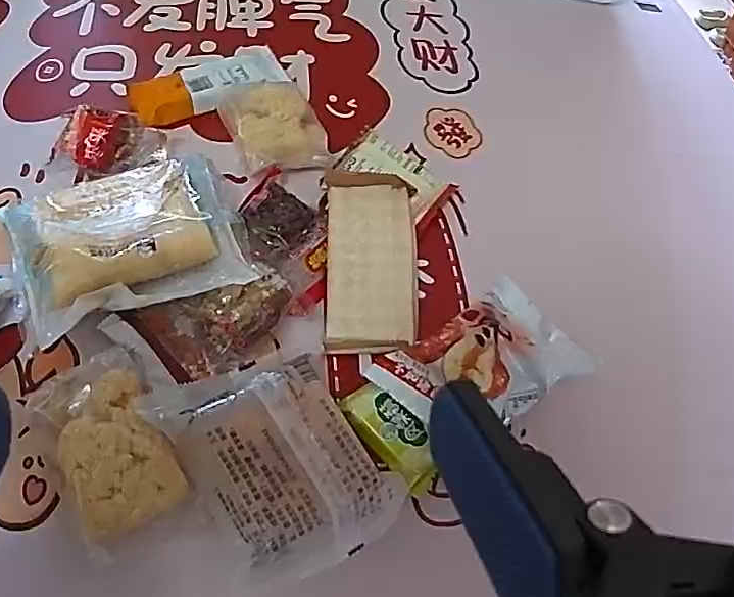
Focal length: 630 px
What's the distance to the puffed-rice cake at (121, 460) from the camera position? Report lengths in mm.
289 mm.
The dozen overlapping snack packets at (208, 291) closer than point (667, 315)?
Yes.
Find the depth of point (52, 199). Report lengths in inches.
14.5 in.
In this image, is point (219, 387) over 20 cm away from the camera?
Yes.
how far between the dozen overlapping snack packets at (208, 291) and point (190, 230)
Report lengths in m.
0.038 m.
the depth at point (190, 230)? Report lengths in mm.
353 mm.
